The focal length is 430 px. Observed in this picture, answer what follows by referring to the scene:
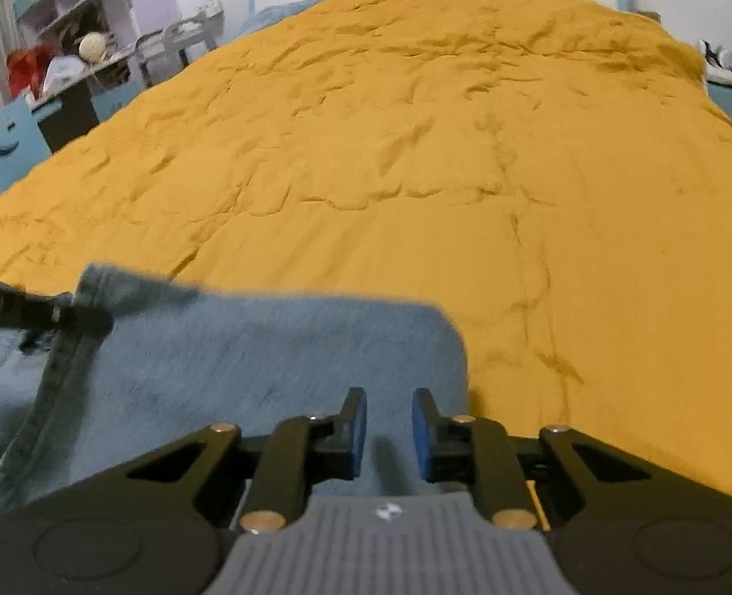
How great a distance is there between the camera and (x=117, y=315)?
24.5 centimetres

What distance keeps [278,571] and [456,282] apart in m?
0.31

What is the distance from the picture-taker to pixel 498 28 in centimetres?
90.0

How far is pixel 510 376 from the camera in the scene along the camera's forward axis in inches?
10.44

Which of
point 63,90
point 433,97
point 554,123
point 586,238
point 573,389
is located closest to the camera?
point 573,389

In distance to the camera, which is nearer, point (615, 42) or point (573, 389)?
point (573, 389)

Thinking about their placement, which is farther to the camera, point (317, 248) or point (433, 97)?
point (433, 97)

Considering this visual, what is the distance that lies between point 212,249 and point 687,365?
0.46m

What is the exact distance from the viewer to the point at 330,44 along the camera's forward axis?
40.71 inches

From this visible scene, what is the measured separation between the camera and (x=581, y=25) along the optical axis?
2.703 ft

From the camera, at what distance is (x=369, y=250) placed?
400mm

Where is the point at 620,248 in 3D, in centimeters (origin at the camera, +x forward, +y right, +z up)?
(33.2, 22.6, 4.4)

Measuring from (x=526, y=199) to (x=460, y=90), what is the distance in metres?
0.40

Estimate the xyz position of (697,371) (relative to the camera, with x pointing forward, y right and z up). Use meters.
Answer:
(0.224, 0.224, -0.051)

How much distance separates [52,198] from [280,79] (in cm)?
60.3

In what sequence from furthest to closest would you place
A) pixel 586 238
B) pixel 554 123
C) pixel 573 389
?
pixel 554 123 → pixel 586 238 → pixel 573 389

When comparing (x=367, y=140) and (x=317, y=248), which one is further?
(x=367, y=140)

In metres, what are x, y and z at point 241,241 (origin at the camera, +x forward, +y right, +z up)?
(0.454, -0.137, 0.061)

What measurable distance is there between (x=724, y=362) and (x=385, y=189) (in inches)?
15.09

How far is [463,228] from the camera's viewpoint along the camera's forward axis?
0.40m

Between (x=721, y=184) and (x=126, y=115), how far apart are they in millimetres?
1237

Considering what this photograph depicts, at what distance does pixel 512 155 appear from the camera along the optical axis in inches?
19.48

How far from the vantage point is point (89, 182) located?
2.394 ft
